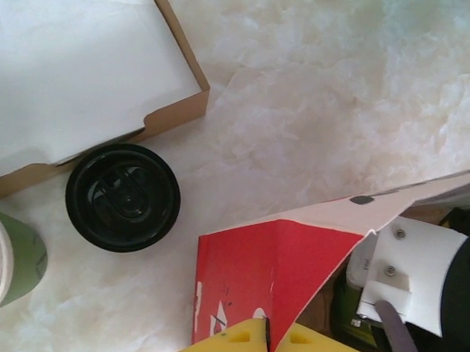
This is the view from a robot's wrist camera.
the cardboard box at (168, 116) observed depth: 30.9cm
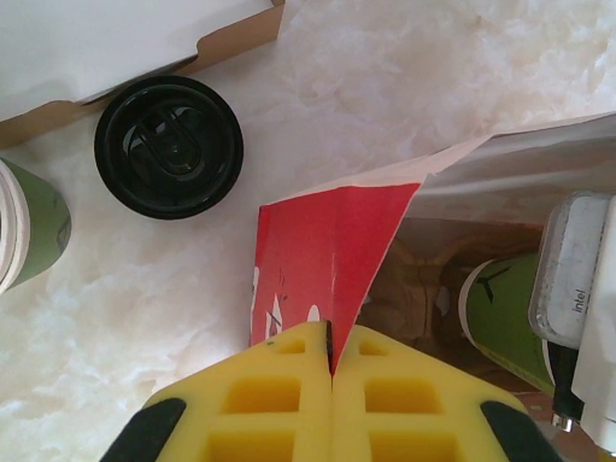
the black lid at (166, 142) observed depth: 31.0cm
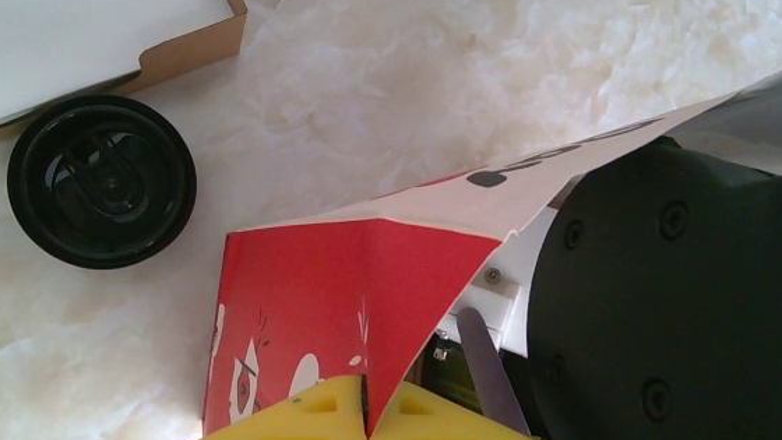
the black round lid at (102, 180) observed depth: 29.5cm
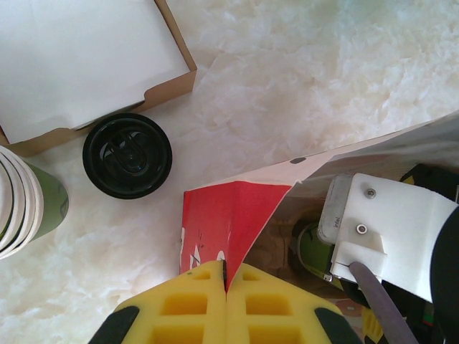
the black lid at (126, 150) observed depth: 30.7cm
